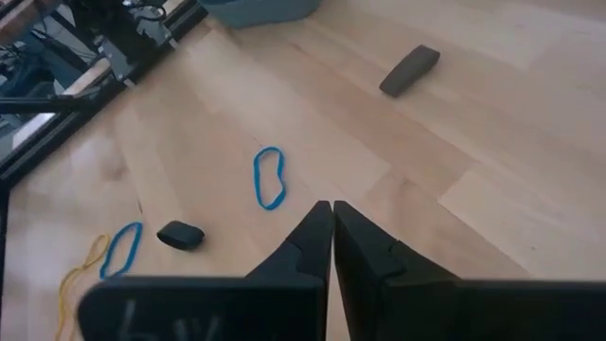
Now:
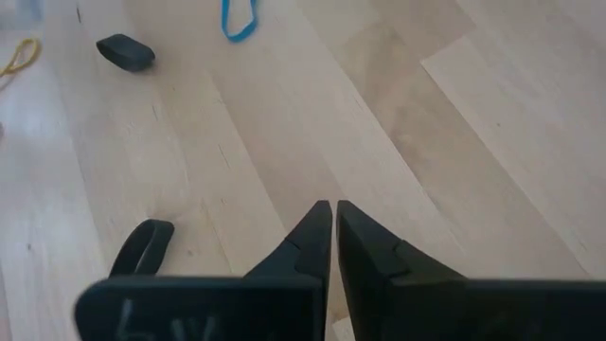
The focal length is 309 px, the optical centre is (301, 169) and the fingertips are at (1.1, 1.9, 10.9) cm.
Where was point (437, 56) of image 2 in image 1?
[451, 191]
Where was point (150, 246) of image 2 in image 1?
out of view
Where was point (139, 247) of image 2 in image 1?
out of view
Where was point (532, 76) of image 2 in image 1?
[548, 196]
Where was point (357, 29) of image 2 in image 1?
[374, 181]
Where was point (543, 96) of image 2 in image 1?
[567, 213]
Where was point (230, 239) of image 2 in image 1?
out of view
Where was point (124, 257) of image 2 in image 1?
out of view
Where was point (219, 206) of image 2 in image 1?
out of view
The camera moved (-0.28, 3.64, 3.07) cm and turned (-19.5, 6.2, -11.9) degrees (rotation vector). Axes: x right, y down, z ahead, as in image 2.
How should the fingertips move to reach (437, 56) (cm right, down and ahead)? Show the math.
Match in image 1: (451, 191)
Lens distortion: small
Corrected for the turn = (451, 191) rotated by (19.5, -6.2, 11.9) degrees = (417, 113)
Parallax in y = 113 − 56 = 57 px
Pixels from centre = 113 − 169 = -56 px
Depth = (focal length × move down − pixels from centre × move ahead) ÷ parallax = (309 × 3.64 − (-56) × 3.07) ÷ 57 = (1124.76 − (-171.92)) ÷ 57 = 1296.68 ÷ 57 = 22.7 cm
Right of the camera ≈ 10.1 cm
Down from the camera ≈ -8.4 cm
Offset = (right, down, depth) − fingertips = (10.1, -8.4, 22.7) − (1.1, 1.9, 10.9) = (9.0, -10.3, 11.8) cm
Between the fingers? no
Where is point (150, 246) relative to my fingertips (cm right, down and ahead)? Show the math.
Match in image 1: out of view, so can't triangulate
Depth by eye ≈ 21.4 cm
Right of the camera = (x − centre x) × depth ÷ focal length = (150 − 301) × 21.4 ÷ 309 = -10.5 cm
Down from the camera = (y − centre y) × depth ÷ focal length = (246 − 169) × 21.4 ÷ 309 = 5.3 cm
Offset = (right, down, depth) − fingertips = (-10.5, 5.3, 21.4) − (1.1, 1.9, 10.9) = (-11.6, 3.4, 10.5) cm
Between the fingers? no
